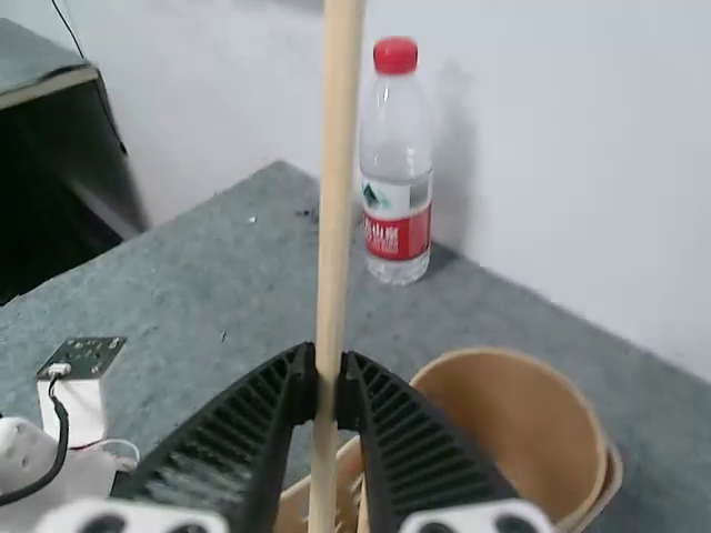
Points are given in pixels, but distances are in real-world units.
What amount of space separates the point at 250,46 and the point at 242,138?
0.473 ft

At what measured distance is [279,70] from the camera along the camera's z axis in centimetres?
56.0

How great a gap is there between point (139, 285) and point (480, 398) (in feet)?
1.33

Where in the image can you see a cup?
(523,434)

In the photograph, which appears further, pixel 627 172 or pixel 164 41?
pixel 164 41

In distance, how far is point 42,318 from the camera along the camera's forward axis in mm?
505

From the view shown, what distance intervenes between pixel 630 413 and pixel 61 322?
1.660ft

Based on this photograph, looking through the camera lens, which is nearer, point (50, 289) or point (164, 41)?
point (50, 289)

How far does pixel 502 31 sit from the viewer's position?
1.185 ft

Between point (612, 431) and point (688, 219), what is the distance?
0.15 meters

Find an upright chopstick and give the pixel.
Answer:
[337, 168]

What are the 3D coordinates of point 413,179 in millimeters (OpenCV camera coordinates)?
(50, -66, 404)

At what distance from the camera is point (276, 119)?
24.14 inches

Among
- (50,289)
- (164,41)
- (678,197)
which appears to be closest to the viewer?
(678,197)

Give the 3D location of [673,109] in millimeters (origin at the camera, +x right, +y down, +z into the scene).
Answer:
(198, -94, 311)

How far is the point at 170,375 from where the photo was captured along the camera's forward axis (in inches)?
17.27

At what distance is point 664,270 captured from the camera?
14.68 inches

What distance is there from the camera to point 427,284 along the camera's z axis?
0.48 meters

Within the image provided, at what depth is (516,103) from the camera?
1.258 feet
